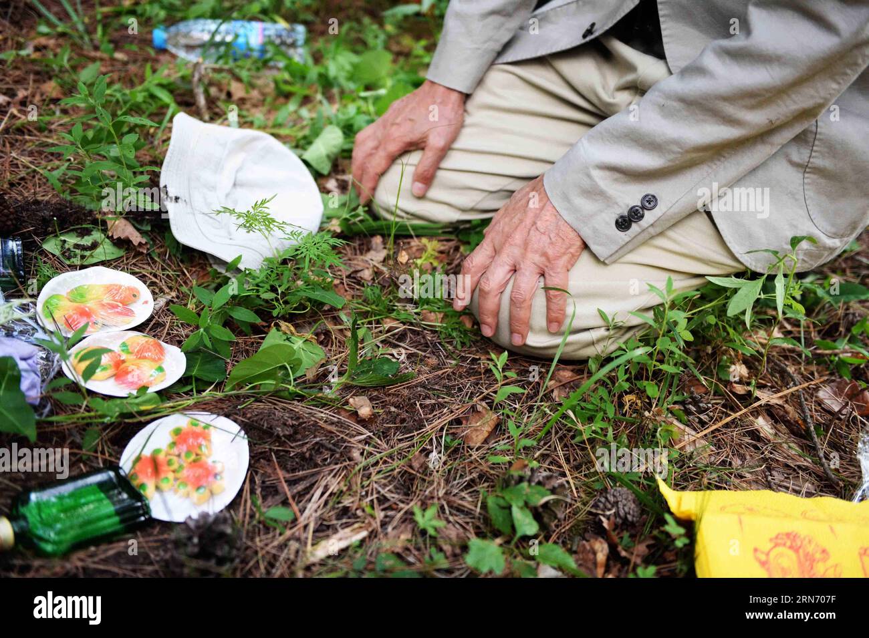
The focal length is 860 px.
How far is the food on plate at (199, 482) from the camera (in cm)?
71.8
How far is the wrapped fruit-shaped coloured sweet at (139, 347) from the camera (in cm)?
78.5
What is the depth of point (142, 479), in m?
0.710
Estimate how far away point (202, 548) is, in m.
0.669
